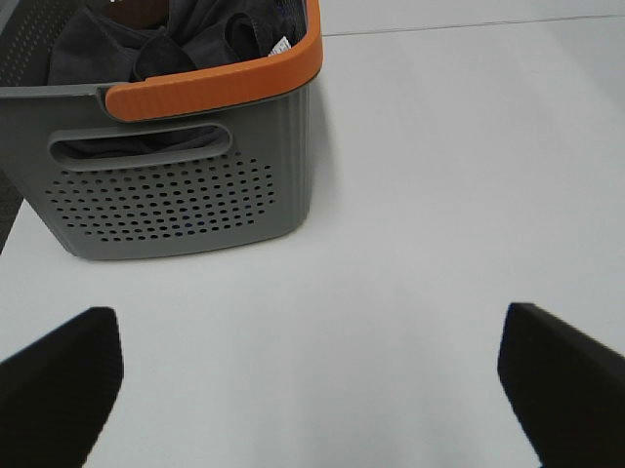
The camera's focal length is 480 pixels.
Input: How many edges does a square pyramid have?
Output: Eight edges
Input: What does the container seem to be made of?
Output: Plastic
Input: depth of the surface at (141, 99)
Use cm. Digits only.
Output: 29.5
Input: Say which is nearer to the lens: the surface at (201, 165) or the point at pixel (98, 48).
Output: surface at (201, 165)
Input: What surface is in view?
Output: It is a plain, smooth white surface, like a tabletop.
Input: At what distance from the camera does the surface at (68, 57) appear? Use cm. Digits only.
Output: 50.0
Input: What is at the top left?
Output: It is a gray basket with an orange section on its rim, holding dark fabric.
